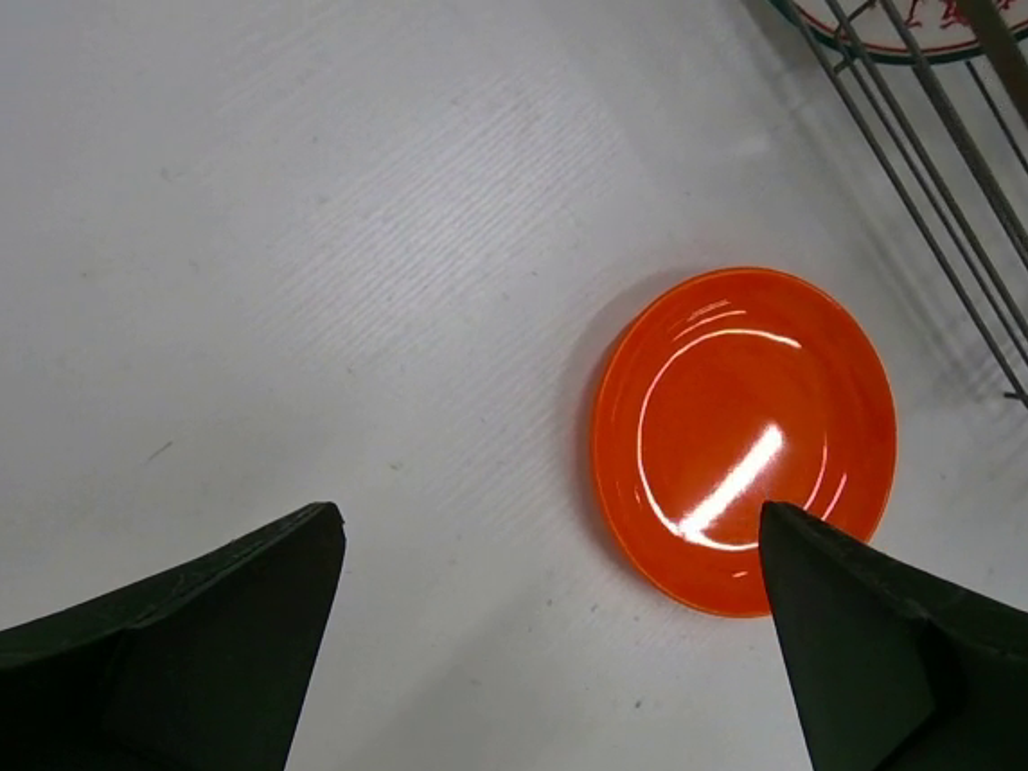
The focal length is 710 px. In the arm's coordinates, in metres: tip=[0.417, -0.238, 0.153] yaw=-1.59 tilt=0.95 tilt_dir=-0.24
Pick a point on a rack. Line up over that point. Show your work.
Rack: at (1018, 157)
Where the gripper would land: (459, 493)
Error right in the image ≈ 0.288 m
Error up in the image ≈ 0.167 m
Image right, in the arm's axes = (cos(yaw), sin(yaw)) = (cos(-1.59), sin(-1.59)) = (-0.019, -1.000)
Image up, in the arm's axes = (-sin(yaw), cos(yaw)) = (1.000, -0.019)
Move = error right × image right + error up × image up = 0.288 × (-0.019, -1.000) + 0.167 × (1.000, -0.019) = (0.162, -0.291) m
Goal = tip + move = (0.417, -0.238) + (0.162, -0.291) = (0.579, -0.529) m
Distance to move = √(0.162² + (-0.291)²) = 0.333 m
Lined up before the move (within 0.02 m)? 0.333 ≥ 0.02, so no
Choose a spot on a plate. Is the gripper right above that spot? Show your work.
Plate: at (744, 394)
Where the gripper would land: (459, 493)
Error right in the image ≈ 0.125 m
Error up in the image ≈ 0.040 m
Image right, in the arm's axes = (cos(yaw), sin(yaw)) = (cos(-1.59), sin(-1.59)) = (-0.019, -1.000)
Image up, in the arm's axes = (-sin(yaw), cos(yaw)) = (1.000, -0.019)
Move = error right × image right + error up × image up = 0.125 × (-0.019, -1.000) + 0.040 × (1.000, -0.019) = (0.038, -0.126) m
Goal = tip + move = (0.417, -0.238) + (0.038, -0.126) = (0.455, -0.364) m
Distance to move = √(0.038² + (-0.126)²) = 0.132 m
Lined up (within 0.02 m)? 0.132 ≥ 0.02, so no
